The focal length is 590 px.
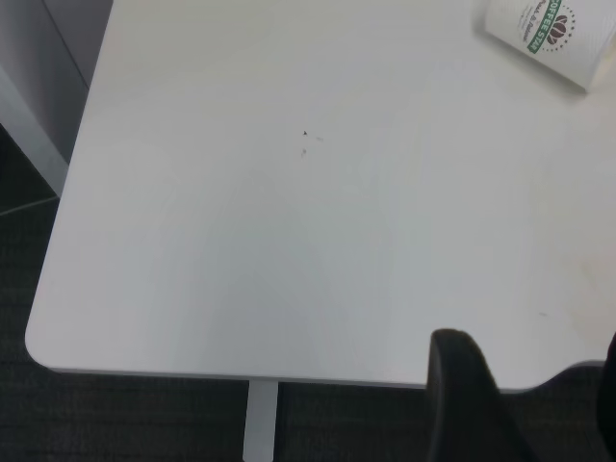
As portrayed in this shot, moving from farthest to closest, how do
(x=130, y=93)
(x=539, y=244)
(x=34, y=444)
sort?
(x=34, y=444), (x=130, y=93), (x=539, y=244)

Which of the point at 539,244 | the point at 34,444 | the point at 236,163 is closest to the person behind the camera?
the point at 539,244

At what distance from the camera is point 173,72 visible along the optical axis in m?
0.61

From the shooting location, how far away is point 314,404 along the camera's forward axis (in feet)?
3.87

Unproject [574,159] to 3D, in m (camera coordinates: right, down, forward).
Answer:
(0.242, -0.074, 0.555)

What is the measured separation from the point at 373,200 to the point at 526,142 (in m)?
0.16

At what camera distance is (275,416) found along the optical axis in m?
1.17

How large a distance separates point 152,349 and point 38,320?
0.332 feet

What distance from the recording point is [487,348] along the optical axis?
0.48 meters

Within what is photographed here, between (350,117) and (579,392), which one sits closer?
(350,117)

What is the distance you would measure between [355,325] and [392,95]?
24.3 cm

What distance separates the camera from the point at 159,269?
0.52m

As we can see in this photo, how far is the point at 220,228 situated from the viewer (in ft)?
1.75

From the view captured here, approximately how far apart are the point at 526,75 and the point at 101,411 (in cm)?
101.2

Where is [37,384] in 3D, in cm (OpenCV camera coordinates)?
(-56.8, 30.1, 122.0)

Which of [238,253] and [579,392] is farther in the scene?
[579,392]

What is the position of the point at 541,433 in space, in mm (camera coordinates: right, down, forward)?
(435, 376, 1142)

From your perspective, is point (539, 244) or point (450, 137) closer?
point (539, 244)

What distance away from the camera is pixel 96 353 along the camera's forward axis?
19.12 inches

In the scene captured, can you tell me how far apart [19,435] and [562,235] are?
1.11 metres

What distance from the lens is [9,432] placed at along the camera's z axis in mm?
1180

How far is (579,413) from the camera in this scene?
115.6 centimetres

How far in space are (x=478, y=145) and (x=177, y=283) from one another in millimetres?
307
